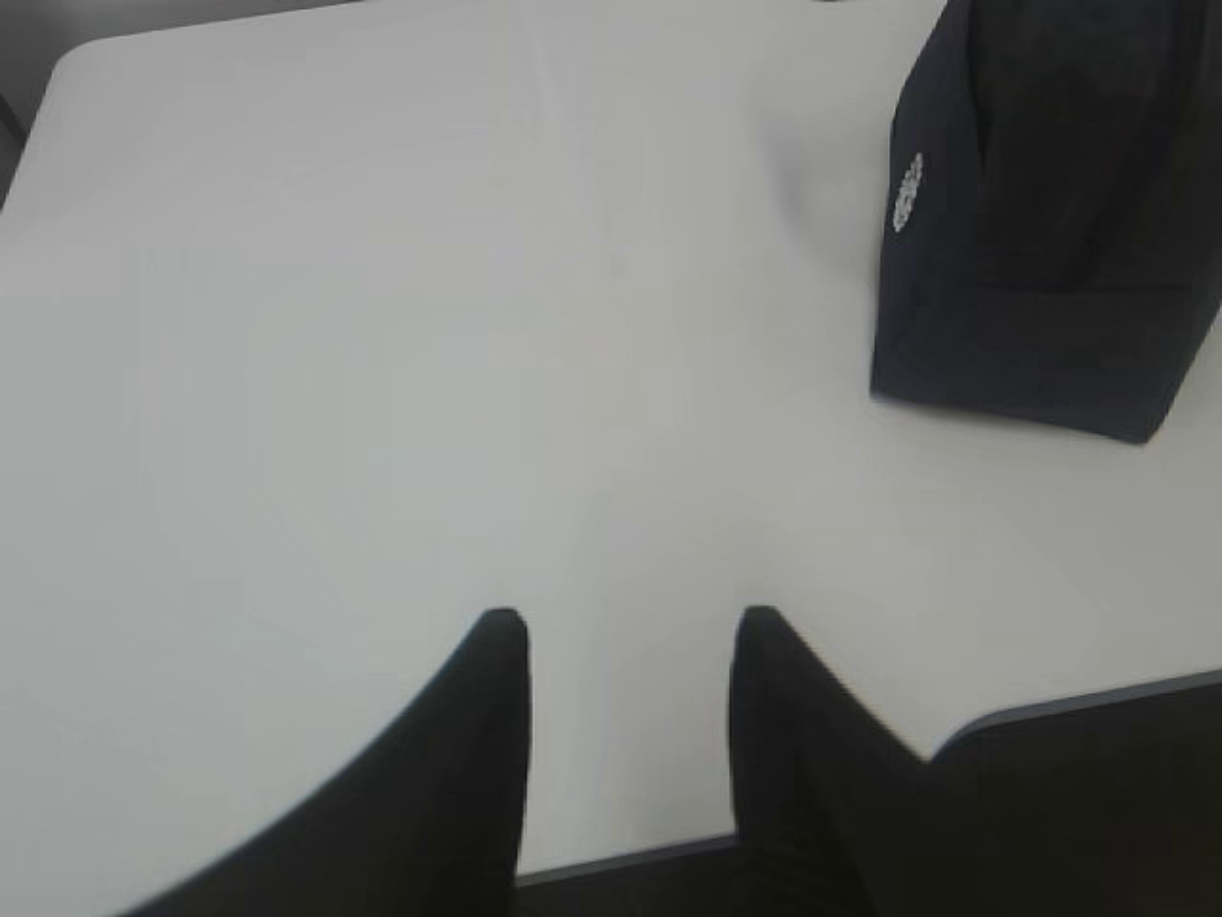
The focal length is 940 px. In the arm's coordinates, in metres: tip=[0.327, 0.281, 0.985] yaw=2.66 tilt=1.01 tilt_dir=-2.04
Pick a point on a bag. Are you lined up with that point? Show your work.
Bag: at (1051, 291)
Going straight down, the gripper lands: below the picture
Error right in the picture ≈ 0.149 m
Error up in the picture ≈ 0.195 m
Picture right, in the arm's axes = (cos(yaw), sin(yaw)) = (cos(2.66), sin(2.66)) = (-0.886, 0.463)
Picture up, in the arm's axes = (-sin(yaw), cos(yaw)) = (-0.463, -0.886)
Move = error right × picture right + error up × picture up = 0.149 × (-0.886, 0.463) + 0.195 × (-0.463, -0.886) = (-0.222, -0.104) m
Target = tip + move = (0.327, 0.281) + (-0.222, -0.104) = (0.105, 0.177) m
Length of the move = √((-0.222)² + (-0.104)²) = 0.245 m
Lined up (within 0.02 m)? 0.245 ≥ 0.02, so no
